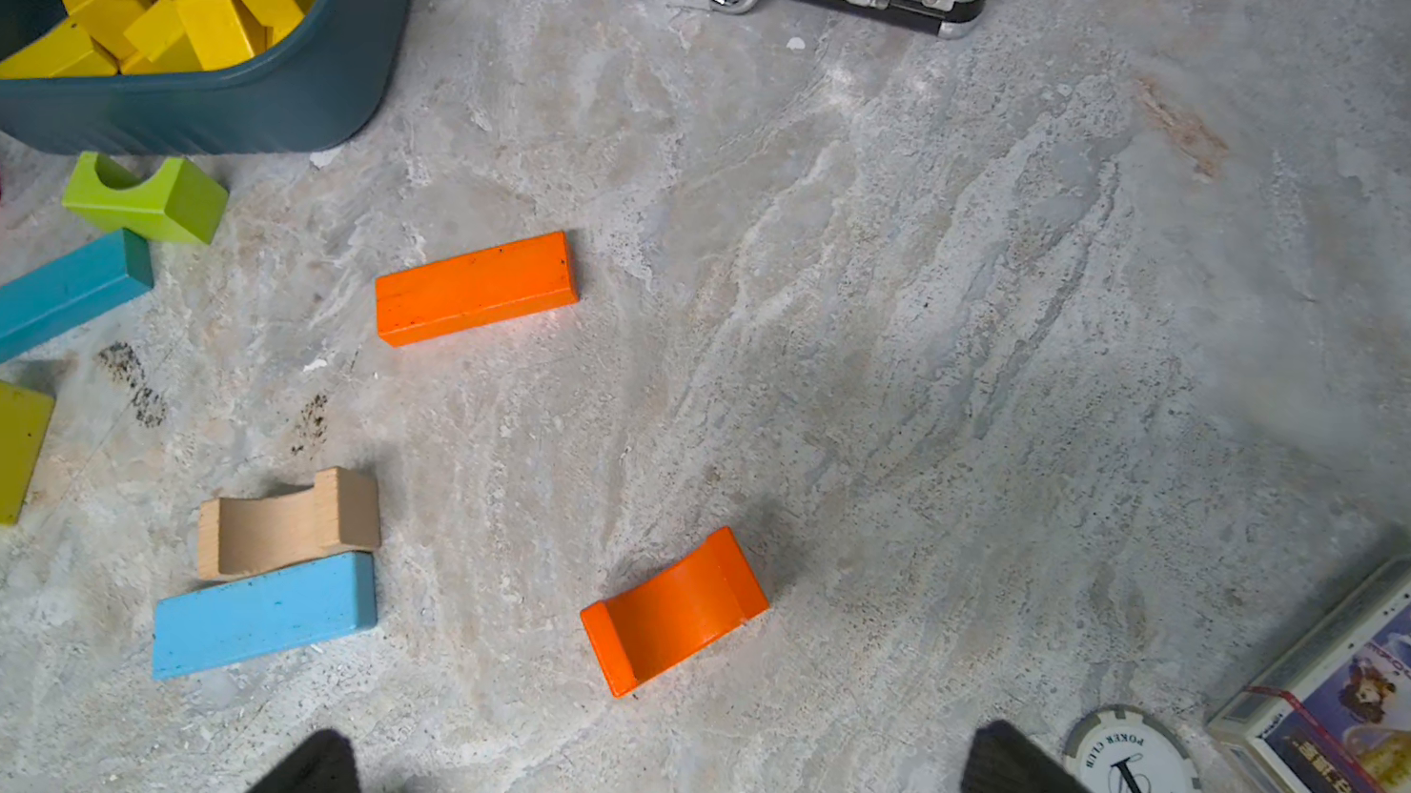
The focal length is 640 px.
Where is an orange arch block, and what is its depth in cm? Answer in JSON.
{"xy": [672, 611], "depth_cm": 24.0}
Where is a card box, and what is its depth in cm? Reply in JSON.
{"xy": [1397, 740], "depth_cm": 19.8}
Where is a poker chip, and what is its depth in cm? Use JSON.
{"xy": [1134, 775], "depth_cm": 21.4}
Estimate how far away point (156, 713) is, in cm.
26.3
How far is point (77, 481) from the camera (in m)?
0.298
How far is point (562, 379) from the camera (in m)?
0.284
